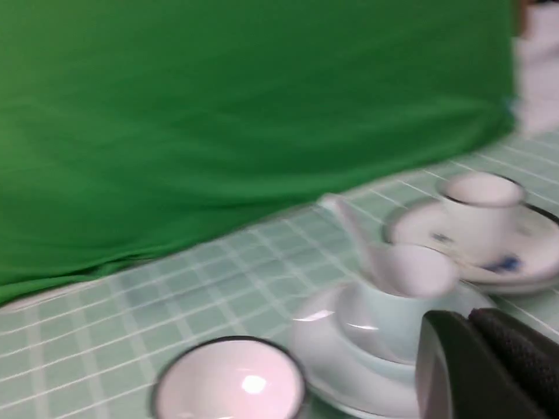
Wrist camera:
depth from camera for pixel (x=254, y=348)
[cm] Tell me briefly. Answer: 41.8 centimetres.
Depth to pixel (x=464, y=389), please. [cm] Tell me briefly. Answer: Approximately 8.9 centimetres.
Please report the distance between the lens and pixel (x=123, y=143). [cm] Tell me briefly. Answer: Somewhere near 60.2 centimetres.
